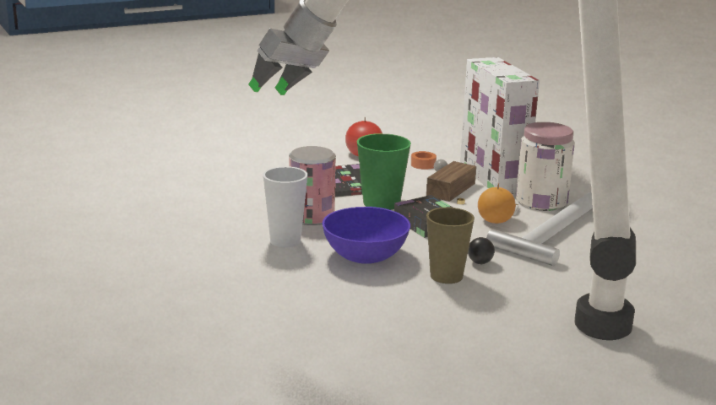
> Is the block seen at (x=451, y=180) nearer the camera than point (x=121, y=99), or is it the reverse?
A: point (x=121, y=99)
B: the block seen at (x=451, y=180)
B
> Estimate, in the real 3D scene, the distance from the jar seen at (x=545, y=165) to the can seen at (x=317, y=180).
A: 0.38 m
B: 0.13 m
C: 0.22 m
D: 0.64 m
A
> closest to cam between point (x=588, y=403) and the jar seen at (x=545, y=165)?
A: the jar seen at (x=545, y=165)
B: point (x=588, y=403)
B
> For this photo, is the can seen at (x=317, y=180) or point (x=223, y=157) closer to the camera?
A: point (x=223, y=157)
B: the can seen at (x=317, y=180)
B
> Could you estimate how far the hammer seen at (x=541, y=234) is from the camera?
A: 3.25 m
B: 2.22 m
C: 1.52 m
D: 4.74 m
C
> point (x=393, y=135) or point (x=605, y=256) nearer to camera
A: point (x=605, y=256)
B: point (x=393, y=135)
A
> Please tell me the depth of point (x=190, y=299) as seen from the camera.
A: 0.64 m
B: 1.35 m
B
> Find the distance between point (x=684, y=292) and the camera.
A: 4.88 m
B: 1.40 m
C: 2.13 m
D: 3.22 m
B
